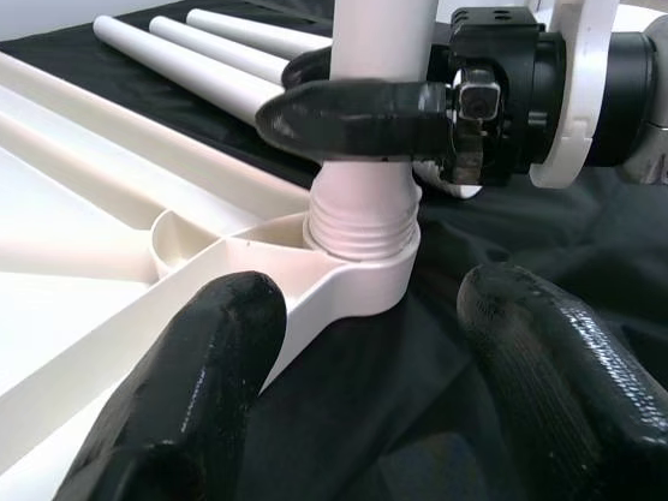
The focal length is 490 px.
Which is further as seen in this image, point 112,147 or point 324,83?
point 112,147

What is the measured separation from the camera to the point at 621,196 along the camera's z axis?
0.301 m

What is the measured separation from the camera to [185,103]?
35.8cm

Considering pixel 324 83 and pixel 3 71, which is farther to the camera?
pixel 3 71

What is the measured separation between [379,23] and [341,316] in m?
0.118

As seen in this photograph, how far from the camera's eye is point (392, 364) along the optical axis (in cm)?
20.8

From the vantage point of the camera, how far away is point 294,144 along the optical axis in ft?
0.523

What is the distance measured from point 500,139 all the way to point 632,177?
48 mm

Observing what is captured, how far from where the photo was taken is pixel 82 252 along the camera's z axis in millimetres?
214

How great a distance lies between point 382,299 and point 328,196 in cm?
5.2

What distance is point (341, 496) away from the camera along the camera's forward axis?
0.165m

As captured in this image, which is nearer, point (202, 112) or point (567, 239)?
point (567, 239)

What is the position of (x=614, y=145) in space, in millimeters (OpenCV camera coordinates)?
(90, -34, 158)

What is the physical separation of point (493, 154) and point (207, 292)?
11.0 centimetres

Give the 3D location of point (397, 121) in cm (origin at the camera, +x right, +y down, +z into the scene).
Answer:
(1.9, -3.9, 14.8)

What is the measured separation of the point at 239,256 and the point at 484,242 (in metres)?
0.132

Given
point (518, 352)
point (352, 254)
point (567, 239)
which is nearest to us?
point (518, 352)

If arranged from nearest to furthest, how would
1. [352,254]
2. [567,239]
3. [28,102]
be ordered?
1. [352,254]
2. [567,239]
3. [28,102]

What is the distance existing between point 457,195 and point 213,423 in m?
0.250

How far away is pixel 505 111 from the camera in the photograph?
15.2cm

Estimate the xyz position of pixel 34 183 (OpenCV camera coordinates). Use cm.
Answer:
(-17.0, -3.8, 27.3)

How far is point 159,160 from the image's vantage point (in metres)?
0.277

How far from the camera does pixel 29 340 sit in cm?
18.6
